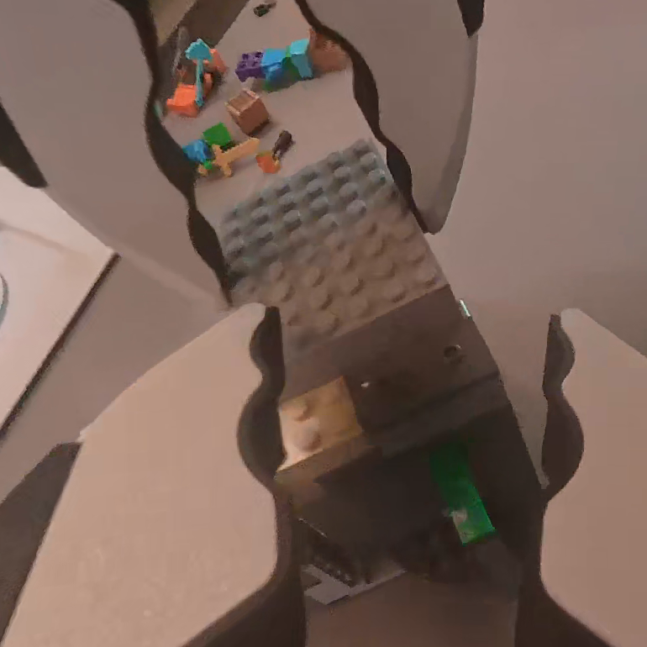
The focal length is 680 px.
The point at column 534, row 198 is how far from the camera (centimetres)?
~28.6 cm

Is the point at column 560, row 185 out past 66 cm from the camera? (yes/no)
no

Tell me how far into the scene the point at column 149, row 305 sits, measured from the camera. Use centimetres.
~34.3 cm

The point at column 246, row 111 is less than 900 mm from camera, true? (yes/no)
yes

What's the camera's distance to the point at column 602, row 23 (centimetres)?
~33.0 cm

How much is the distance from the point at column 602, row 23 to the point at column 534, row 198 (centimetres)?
~11.5 cm

